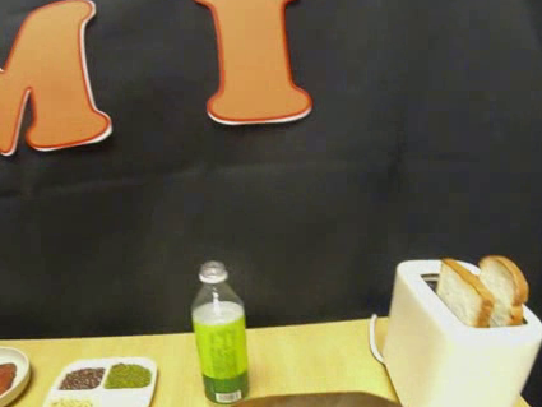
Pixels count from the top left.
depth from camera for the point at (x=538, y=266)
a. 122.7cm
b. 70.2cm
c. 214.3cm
b.

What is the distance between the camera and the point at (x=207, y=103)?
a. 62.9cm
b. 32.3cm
a.

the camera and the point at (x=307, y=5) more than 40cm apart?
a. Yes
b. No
a.

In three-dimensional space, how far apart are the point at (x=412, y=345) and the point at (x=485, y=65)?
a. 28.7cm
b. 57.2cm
b.

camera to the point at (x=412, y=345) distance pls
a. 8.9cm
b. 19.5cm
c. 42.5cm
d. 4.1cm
c.

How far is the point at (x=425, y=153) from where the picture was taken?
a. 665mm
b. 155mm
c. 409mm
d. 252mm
a.

